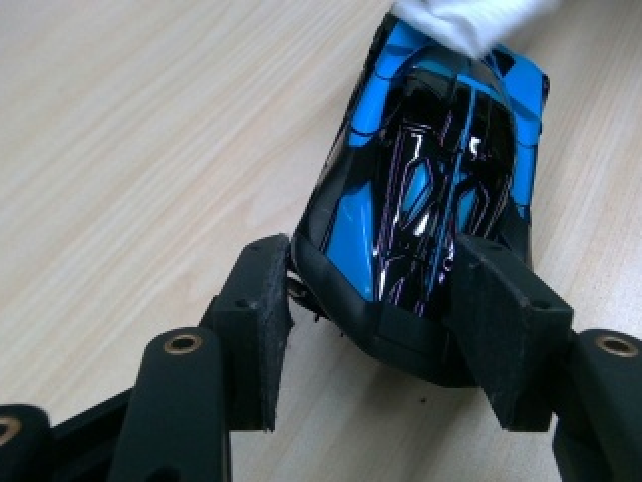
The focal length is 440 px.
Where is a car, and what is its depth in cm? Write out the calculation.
Position in the image: (426, 179)
Edges: (329, 157), (528, 239)
Size in the image = sqrt((528 - 329)^2 + (239 - 157)^2) = 215 px
Real size: about 5.2 cm
Distance from the camera = focal length * real size / size in the image = 440 * 5.2 / 215 = 10.6 cm
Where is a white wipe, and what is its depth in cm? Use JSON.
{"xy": [466, 25], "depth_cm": 12.4}
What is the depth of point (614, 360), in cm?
6.2
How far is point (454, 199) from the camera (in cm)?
10.1
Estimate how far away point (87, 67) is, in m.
0.27
